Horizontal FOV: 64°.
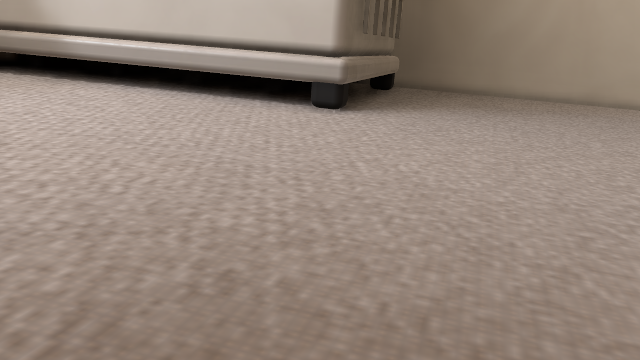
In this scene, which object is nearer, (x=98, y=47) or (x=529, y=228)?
(x=529, y=228)

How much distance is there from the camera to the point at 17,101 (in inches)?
39.21

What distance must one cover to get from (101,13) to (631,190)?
4.163 ft

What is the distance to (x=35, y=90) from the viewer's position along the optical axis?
1.167 meters

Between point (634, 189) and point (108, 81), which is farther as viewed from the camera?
point (108, 81)

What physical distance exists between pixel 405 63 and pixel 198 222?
1662 millimetres

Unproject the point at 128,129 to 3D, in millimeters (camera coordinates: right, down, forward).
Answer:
(-302, -80, 805)

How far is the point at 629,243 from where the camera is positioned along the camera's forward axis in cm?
46.2

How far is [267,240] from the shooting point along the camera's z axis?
0.409m

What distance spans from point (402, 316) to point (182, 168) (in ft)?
1.229

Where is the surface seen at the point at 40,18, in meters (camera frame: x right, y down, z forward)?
(-0.766, -0.442, 1.397)

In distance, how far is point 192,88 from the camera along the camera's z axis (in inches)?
56.62

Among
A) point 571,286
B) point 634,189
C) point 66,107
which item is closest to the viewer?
point 571,286

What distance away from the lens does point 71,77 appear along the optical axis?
4.897 ft

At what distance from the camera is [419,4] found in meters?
1.901

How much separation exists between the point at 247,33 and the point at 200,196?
811 millimetres

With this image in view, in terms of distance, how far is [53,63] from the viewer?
6.329 ft

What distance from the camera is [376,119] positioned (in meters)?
1.105

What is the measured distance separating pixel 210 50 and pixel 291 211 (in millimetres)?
878

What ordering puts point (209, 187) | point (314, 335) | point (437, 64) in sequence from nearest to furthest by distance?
point (314, 335) → point (209, 187) → point (437, 64)

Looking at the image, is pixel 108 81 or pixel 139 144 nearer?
pixel 139 144

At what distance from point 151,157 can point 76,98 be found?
0.564 metres

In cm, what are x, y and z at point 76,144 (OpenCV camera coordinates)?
(-32.6, -4.7, 68.2)
